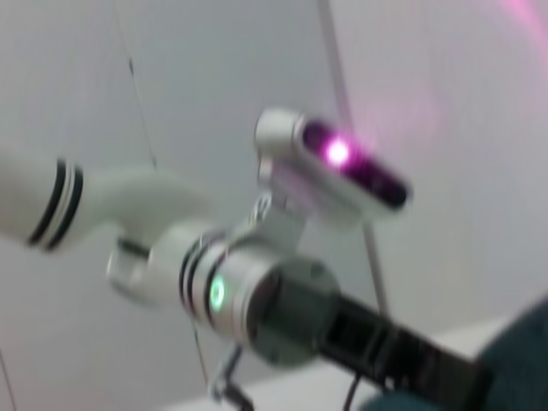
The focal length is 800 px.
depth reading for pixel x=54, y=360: 4.9 ft.
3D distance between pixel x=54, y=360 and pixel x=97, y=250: 0.7 ft.
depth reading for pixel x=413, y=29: 3.4 ft.
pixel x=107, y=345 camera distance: 4.9 ft.
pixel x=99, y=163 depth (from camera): 4.7 ft.
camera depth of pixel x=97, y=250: 4.8 ft.
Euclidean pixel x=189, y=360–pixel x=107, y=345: 0.5 ft.
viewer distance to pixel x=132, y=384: 4.9 ft.
